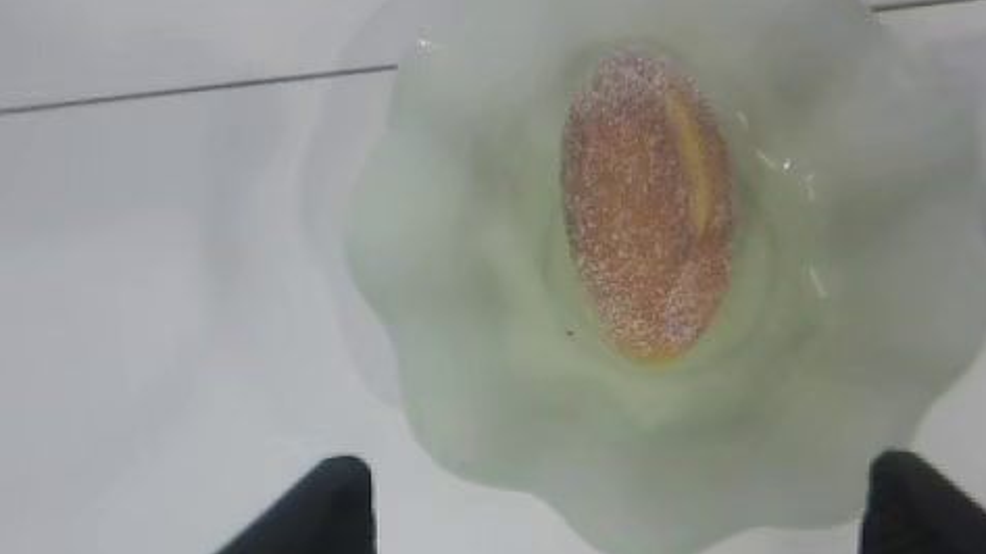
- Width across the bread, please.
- 5.7cm
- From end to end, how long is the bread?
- 11.3cm
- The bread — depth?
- 33.9cm
